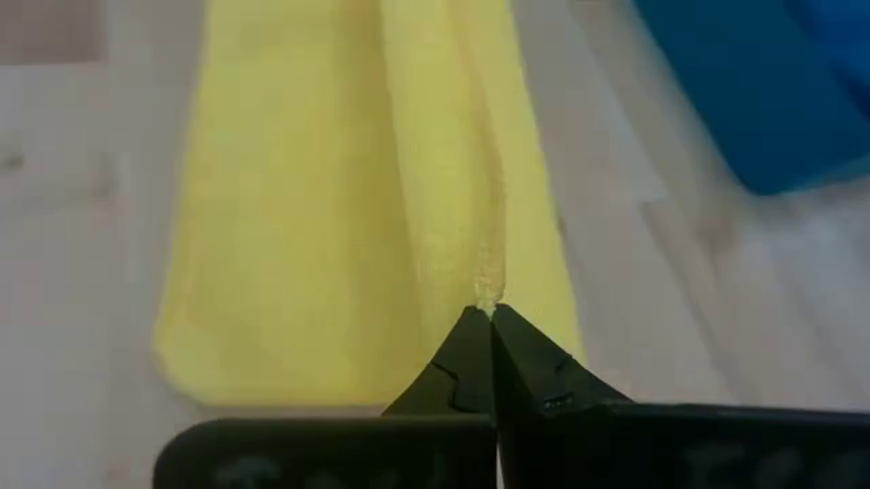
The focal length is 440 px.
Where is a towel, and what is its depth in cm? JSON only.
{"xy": [355, 216], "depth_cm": 19.4}
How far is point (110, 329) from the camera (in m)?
0.156
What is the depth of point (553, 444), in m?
0.059
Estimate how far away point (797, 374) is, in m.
0.214
